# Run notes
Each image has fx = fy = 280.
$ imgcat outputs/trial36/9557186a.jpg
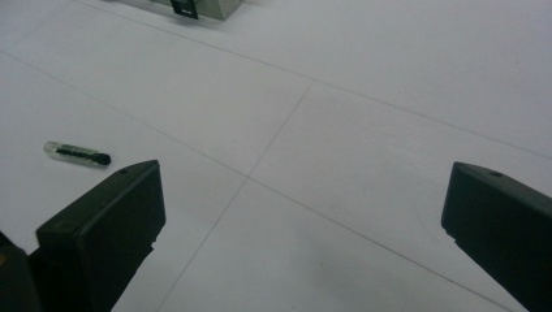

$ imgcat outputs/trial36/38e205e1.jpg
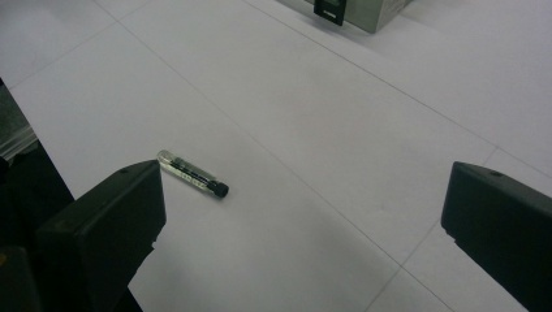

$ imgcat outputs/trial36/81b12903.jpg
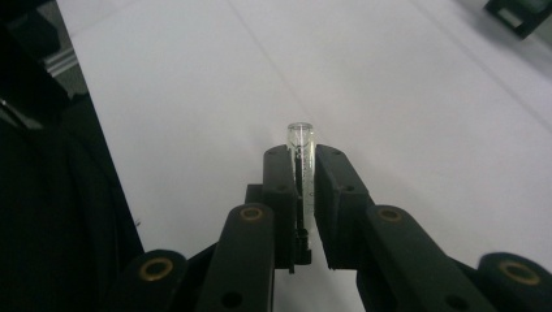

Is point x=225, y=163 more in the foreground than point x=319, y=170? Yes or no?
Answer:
No.
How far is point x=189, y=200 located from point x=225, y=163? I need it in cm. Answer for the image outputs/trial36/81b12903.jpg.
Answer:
2.8
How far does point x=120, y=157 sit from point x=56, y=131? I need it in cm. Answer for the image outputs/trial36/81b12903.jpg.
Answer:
14.8
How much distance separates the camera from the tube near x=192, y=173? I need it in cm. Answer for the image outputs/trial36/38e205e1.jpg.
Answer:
17.4
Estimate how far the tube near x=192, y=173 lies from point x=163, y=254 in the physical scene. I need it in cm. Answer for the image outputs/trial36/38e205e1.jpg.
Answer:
4.9
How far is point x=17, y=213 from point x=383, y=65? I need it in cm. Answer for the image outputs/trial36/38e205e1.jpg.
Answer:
32.1
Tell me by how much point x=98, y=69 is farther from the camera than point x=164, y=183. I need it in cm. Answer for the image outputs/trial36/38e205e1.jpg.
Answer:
5.6
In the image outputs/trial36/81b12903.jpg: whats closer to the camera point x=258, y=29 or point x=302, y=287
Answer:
point x=302, y=287
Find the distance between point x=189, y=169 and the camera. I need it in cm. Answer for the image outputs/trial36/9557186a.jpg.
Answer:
19.2
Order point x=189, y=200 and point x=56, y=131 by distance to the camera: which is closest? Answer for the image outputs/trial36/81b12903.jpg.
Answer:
point x=189, y=200
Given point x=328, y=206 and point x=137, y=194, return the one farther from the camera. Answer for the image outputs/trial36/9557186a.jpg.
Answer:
point x=328, y=206
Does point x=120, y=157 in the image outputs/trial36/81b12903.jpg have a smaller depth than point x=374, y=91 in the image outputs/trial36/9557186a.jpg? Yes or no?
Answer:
Yes.
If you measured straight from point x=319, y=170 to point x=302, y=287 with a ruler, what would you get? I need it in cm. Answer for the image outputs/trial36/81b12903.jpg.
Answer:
6.7
